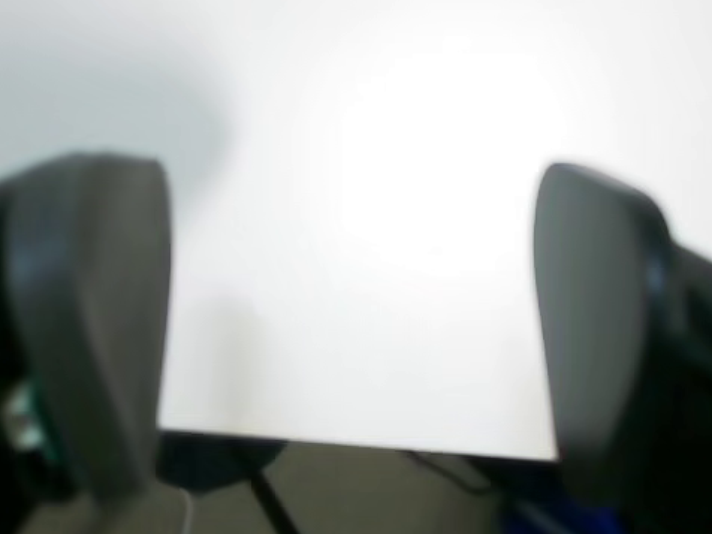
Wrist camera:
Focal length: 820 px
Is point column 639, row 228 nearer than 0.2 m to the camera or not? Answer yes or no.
yes
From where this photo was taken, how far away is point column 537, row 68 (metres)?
In camera coordinates, point column 537, row 68 has a depth of 0.169 m.
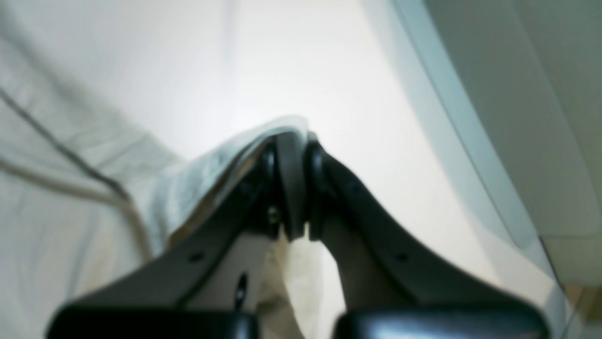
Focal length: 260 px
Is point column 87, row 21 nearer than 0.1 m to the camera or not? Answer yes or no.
no
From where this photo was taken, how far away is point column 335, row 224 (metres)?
In camera coordinates, point column 335, row 224 has a depth of 0.085 m.
